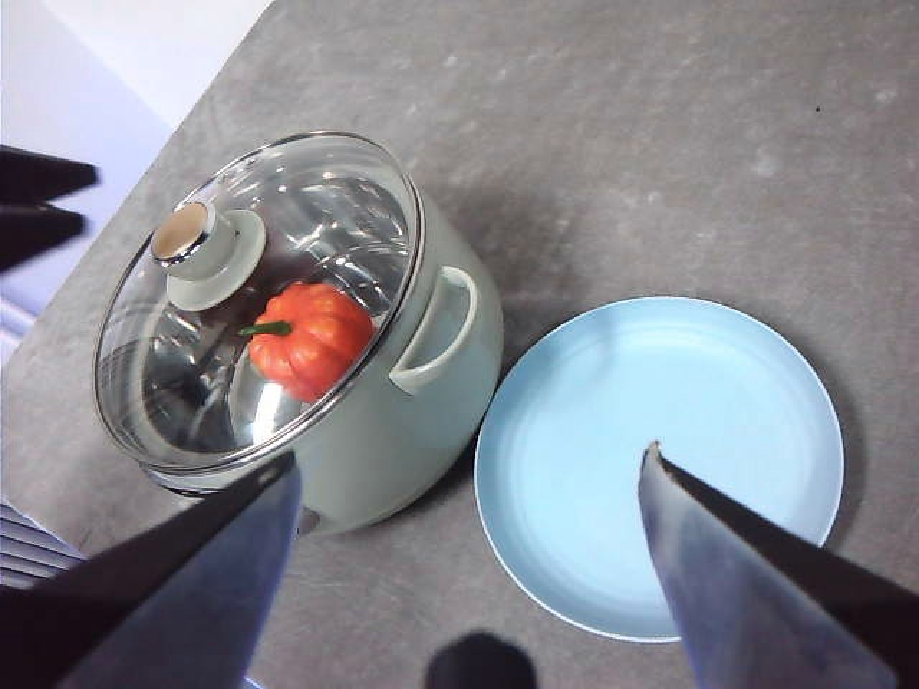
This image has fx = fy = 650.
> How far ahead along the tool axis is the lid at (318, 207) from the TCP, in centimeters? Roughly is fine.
~36 cm
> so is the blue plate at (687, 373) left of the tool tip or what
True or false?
false
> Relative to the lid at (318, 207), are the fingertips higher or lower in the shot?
lower
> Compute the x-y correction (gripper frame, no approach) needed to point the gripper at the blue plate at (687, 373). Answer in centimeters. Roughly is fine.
13 cm to the right; 9 cm down
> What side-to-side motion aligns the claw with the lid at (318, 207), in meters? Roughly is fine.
0.11 m to the left
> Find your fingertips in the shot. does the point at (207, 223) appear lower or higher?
higher
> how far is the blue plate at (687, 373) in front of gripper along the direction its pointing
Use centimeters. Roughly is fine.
~24 cm
